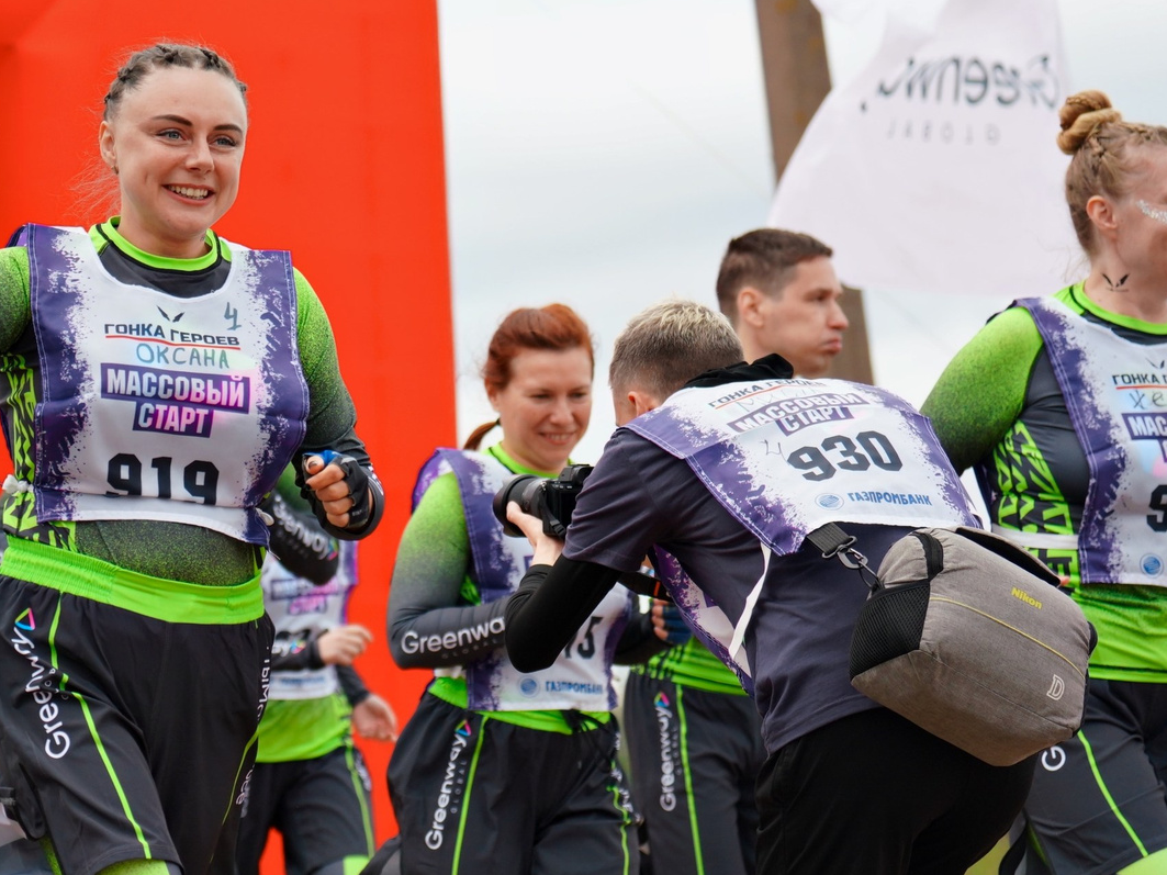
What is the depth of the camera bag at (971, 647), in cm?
665.0
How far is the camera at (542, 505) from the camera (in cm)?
695.0
